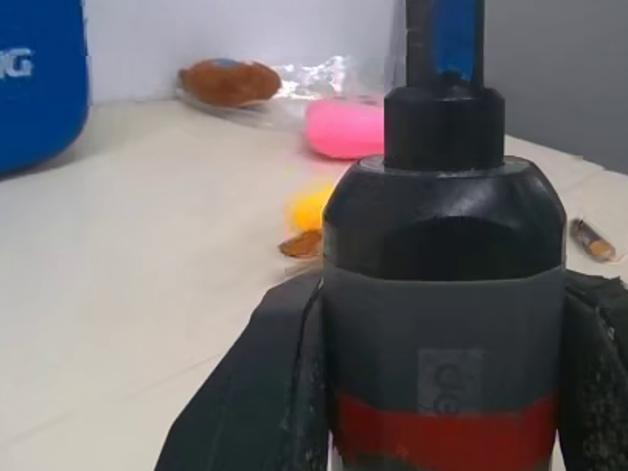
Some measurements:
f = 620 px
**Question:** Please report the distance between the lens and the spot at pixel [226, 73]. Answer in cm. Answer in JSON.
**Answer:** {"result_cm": 63.1}

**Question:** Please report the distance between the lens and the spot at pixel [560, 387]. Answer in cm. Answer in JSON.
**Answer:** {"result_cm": 8.0}

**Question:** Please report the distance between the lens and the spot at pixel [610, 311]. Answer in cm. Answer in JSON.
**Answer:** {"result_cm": 7.0}

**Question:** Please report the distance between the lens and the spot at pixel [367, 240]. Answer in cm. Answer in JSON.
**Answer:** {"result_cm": 7.5}

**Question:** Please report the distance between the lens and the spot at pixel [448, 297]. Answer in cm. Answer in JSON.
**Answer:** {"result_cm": 7.1}

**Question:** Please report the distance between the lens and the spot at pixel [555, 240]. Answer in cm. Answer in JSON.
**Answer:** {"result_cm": 7.4}

